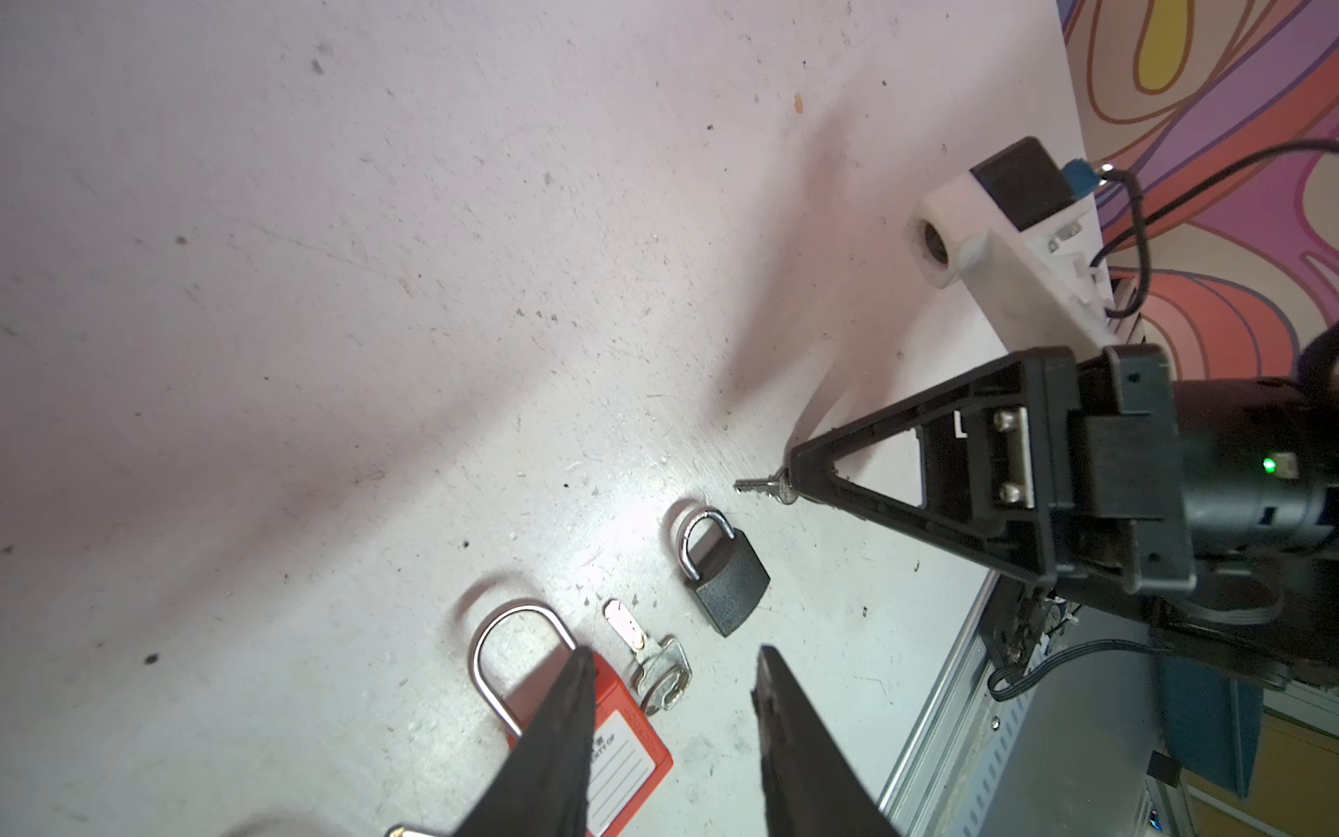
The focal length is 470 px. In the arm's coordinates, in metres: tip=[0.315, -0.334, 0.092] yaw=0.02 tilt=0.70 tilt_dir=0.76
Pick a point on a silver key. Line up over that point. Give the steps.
Silver key: pixel (774, 486)
Going straight down, the gripper lands at: (544, 566)
Offset right in the picture ~ 0.108 m
Offset up in the picture ~ 0.016 m
Picture right, in the arm's axes = (cos(yaw), sin(yaw)) = (cos(0.02), sin(0.02)) = (1.000, 0.020)
Picture up, in the arm's axes = (-sin(yaw), cos(yaw)) = (-0.020, 1.000)
Move = offset right * picture right + offset up * picture up = 0.108 * (1.000, 0.020) + 0.016 * (-0.020, 1.000) = (0.108, 0.018) m
New position = tip + move = (0.315, -0.334) + (0.108, 0.018) = (0.423, -0.316) m
Length of the move = sqrt(0.108**2 + 0.018**2) = 0.109 m
Already lined up (within 0.02 m)? 0.109 >= 0.02, so no
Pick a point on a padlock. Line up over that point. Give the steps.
Padlock: pixel (727, 579)
Going straight down, the gripper lands at: (544, 566)
Offset right in the picture ~ 0.072 m
Offset up in the picture ~ -0.014 m
Picture right, in the arm's axes = (cos(yaw), sin(yaw)) = (cos(0.02), sin(0.02)) = (1.000, 0.020)
Picture up, in the arm's axes = (-sin(yaw), cos(yaw)) = (-0.020, 1.000)
Move = offset right * picture right + offset up * picture up = 0.072 * (1.000, 0.020) + (-0.014) * (-0.020, 1.000) = (0.072, -0.013) m
New position = tip + move = (0.315, -0.334) + (0.072, -0.013) = (0.387, -0.347) m
Length of the move = sqrt(0.072**2 + (-0.013)**2) = 0.073 m
Already lined up (within 0.02 m)? 0.073 >= 0.02, so no
